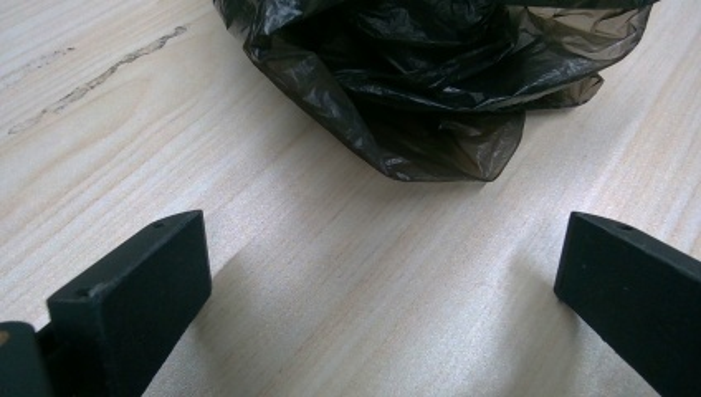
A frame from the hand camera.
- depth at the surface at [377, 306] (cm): 9.9
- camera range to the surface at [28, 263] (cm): 10.3
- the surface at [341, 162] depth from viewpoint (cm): 11.9
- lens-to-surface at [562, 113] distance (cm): 12.9
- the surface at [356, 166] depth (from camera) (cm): 11.9
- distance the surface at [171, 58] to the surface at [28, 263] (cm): 8.5
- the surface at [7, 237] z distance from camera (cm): 10.7
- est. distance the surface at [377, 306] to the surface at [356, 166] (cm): 4.5
